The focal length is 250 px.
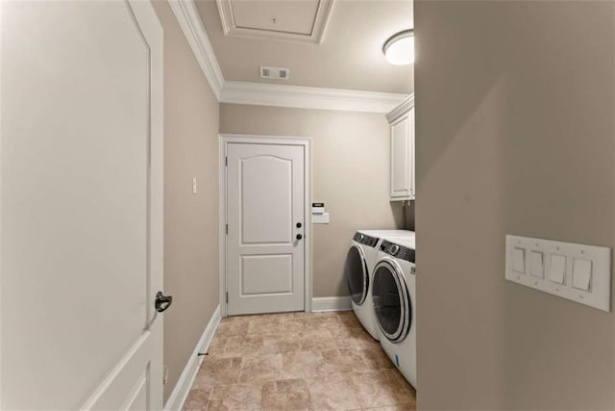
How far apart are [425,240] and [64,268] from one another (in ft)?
3.49

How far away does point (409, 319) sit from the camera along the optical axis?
1.56m

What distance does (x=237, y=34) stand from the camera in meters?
1.90

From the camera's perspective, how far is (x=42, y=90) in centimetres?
45

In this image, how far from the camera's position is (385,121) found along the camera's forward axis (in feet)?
9.98

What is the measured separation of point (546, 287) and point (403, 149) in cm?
233

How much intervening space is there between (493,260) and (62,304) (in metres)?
1.02

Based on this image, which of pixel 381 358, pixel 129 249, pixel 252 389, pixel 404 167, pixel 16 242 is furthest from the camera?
pixel 404 167

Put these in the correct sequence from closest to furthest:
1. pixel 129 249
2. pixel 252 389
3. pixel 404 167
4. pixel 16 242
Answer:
pixel 16 242 < pixel 129 249 < pixel 252 389 < pixel 404 167

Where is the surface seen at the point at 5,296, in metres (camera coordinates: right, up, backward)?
(-0.46, -0.14, -0.38)

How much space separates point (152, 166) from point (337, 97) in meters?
2.47

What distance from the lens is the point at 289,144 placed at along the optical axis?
287cm

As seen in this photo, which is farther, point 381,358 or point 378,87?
point 378,87

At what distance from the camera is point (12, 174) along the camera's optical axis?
392mm

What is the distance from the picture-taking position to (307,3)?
5.23ft

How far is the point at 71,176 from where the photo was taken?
1.68 ft

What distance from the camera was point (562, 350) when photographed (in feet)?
1.76

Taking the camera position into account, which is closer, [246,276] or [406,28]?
[406,28]

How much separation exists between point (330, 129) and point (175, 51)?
1796 millimetres

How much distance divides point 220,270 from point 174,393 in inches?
53.9

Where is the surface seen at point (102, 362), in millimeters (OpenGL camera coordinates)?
(-499, -381, -605)

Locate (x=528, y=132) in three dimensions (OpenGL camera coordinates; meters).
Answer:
(0.53, 0.17, -0.59)
